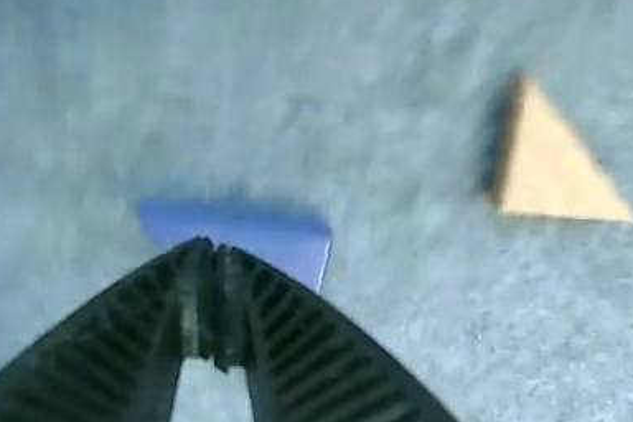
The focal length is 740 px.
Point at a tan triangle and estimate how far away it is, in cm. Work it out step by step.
Position in the image: (551, 178)
Endpoints: (500, 207), (584, 146)
Size in pixels = sqrt((584 - 500)^2 + (207 - 146)^2) = 104 px
Actual size ≈ 2.4 cm
Distance = focal length * actual size / size in pixels = 740 * 2.4 / 104 = 17.1 cm
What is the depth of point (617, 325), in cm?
19.5
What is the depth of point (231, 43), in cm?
17.3
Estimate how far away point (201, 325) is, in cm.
11.0
